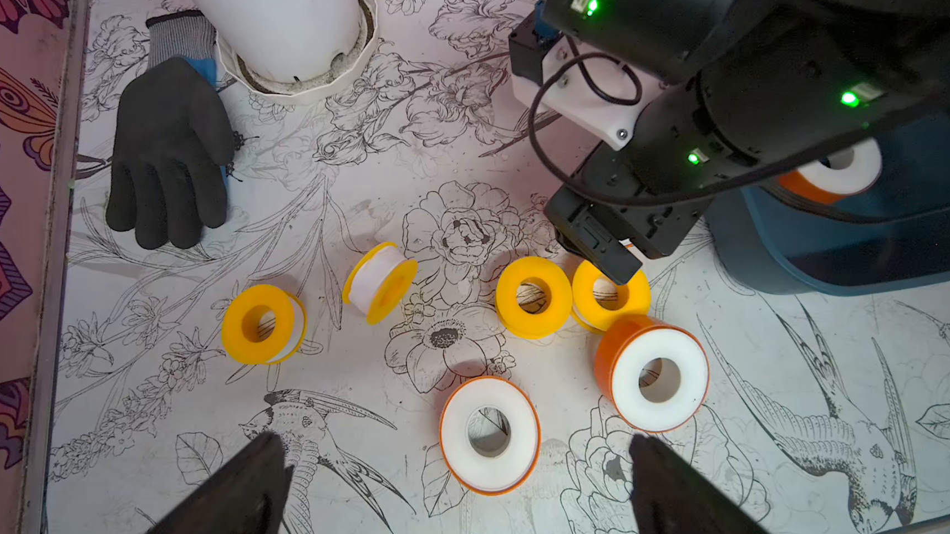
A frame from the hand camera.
From the camera's view, which way, right or left, would the gripper need to slide to meet the printed roll located at (823, 183)? Answer: right
If the flat-lying sealing tape roll located at (253, 349) were shoved sideways into the printed roll located at (823, 183), which side of the flat-lying sealing tape roll located at (253, 349) would take the hit, right or left, as the camera sees it? Answer: right
Is the statement 'the flat-lying sealing tape roll located at (253, 349) is to the left of the gripper, as the camera sees it' false or true? Answer: true
